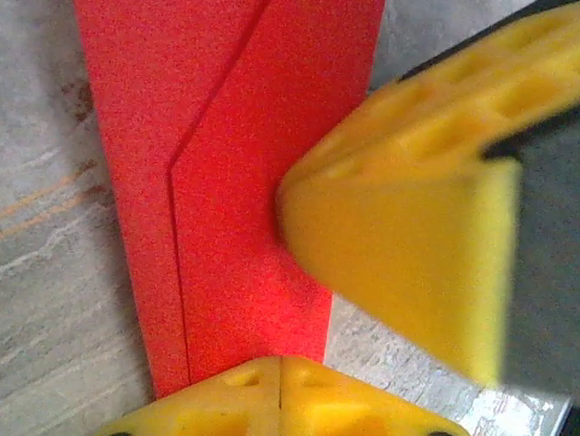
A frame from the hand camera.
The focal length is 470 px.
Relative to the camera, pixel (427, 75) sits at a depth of 9cm.
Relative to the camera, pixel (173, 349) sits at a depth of 8cm.
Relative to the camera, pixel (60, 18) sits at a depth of 6cm.
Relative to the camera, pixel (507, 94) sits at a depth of 7cm.
